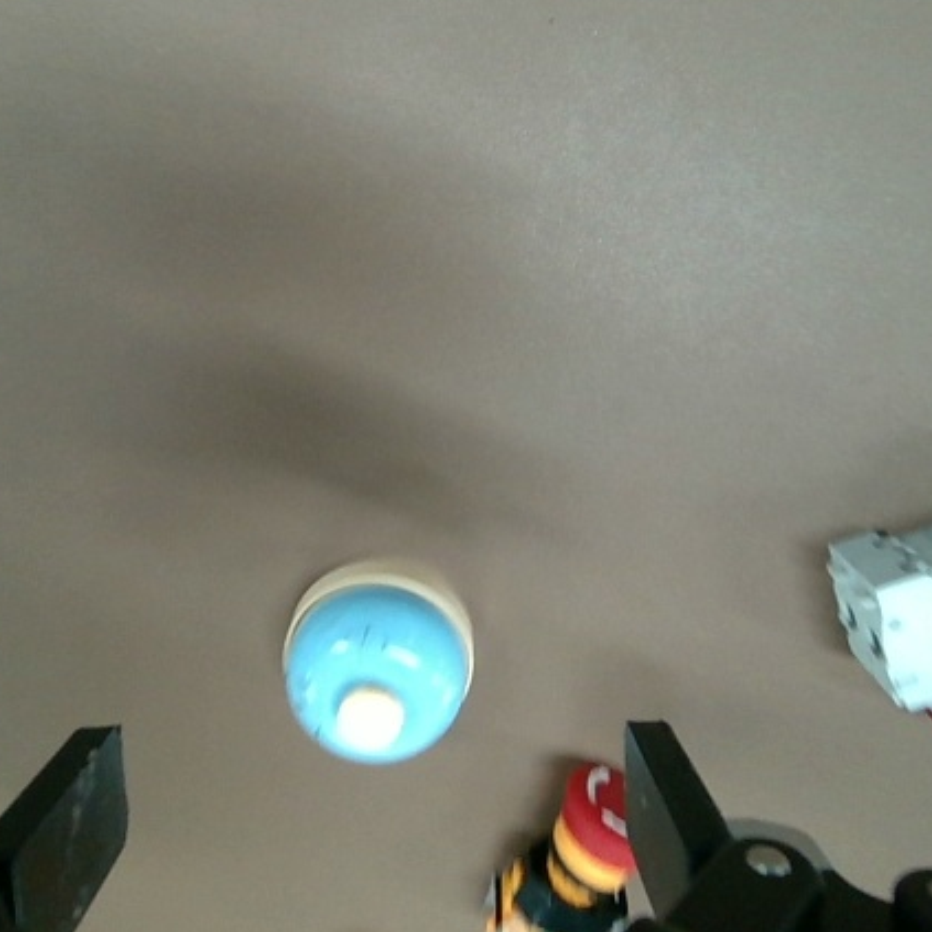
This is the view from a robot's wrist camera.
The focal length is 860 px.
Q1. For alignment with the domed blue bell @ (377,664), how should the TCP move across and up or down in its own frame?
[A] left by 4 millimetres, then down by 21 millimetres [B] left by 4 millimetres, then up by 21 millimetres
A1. [A]

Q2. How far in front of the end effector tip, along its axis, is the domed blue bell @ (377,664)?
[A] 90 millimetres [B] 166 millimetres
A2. [A]

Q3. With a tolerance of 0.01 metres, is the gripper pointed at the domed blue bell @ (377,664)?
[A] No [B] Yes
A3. [A]

